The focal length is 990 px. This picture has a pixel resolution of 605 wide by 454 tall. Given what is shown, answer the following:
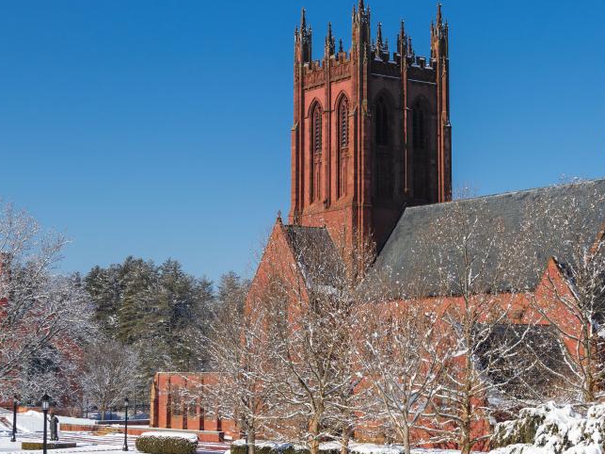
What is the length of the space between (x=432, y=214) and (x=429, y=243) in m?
5.41

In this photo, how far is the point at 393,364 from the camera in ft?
102

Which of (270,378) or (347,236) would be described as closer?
(270,378)

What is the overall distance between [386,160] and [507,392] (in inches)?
1037

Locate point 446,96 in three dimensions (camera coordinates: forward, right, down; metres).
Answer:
(60.39, 8.82, -7.98)

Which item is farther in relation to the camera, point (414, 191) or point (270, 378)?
point (414, 191)

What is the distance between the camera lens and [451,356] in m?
31.6

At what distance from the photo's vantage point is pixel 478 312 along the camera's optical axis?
109 feet

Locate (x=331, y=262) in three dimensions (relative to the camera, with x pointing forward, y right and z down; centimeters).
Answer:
(4306, 127, 154)

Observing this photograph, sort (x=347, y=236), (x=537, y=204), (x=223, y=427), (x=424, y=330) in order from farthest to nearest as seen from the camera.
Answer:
(x=223, y=427)
(x=347, y=236)
(x=537, y=204)
(x=424, y=330)

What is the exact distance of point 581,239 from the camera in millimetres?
31635

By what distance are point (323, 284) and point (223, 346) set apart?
18.4ft

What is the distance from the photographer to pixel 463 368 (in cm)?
3314

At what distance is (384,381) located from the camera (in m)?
30.3

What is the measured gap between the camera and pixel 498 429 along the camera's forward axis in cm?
2177

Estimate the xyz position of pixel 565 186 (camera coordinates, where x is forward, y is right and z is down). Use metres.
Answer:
(48.22, 12.85, -2.00)

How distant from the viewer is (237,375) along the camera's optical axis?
40.2 metres

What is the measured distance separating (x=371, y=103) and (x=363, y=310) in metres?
24.5

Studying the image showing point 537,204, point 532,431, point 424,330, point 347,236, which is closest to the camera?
point 532,431

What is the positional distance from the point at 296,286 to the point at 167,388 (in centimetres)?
3151

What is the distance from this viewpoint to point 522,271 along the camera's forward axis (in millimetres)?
38636

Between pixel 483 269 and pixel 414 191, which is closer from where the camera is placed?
pixel 483 269

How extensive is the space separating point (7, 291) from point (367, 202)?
66.2 feet
